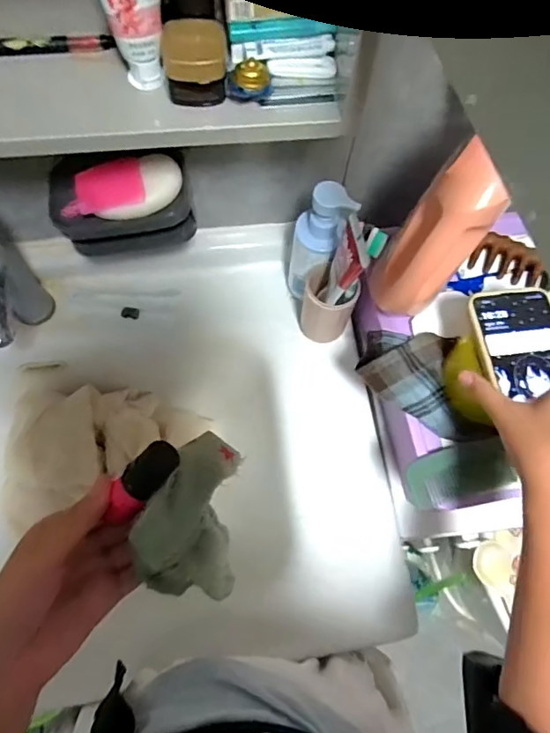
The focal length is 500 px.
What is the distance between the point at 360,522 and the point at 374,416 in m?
0.13

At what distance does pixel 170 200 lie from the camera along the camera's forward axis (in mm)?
475

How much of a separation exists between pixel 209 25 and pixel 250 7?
33 millimetres

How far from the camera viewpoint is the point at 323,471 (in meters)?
0.59

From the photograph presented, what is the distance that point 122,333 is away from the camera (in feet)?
2.12

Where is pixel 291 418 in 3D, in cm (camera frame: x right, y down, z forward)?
(1.9, 6.3, 60.1)

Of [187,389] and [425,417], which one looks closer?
[425,417]

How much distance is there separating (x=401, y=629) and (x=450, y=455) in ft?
0.63

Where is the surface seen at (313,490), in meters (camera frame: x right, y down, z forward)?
(0.044, 0.142, 0.576)

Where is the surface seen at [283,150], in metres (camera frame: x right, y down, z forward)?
(0.009, -0.238, 0.552)

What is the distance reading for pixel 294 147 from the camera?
0.55 meters

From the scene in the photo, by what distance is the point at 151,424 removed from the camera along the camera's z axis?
0.67 m

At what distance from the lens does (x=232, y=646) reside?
0.53 meters

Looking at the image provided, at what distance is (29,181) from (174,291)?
0.674 feet

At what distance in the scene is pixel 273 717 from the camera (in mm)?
359

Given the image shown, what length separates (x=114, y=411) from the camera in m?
0.65

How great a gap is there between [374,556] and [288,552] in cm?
9.4

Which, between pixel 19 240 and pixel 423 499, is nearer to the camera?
pixel 423 499

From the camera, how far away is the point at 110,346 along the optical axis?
65.3cm

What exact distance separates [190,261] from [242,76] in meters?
0.31

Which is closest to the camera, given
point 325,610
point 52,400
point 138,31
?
point 138,31

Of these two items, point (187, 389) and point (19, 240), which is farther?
point (187, 389)

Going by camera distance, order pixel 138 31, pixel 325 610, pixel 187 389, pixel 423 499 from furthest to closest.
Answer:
pixel 187 389
pixel 325 610
pixel 423 499
pixel 138 31
